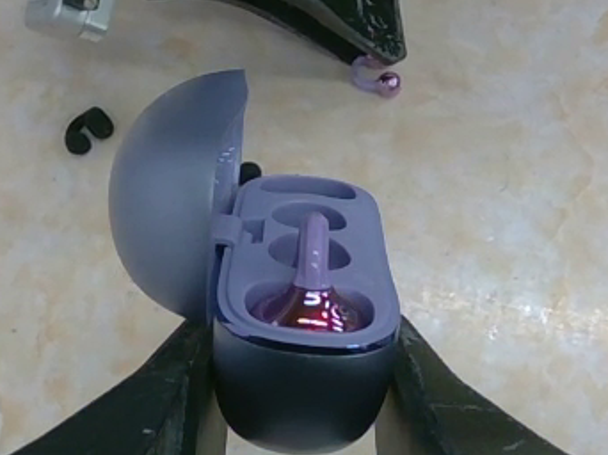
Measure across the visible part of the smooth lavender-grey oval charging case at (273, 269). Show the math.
True size ≈ 6.2 cm
Edges: (159, 99), (374, 419)
Size in pixels = √((374 - 159)² + (419 - 99)²) = 386 px
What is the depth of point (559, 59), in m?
0.41
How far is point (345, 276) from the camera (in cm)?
11.4
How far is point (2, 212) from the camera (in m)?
0.39
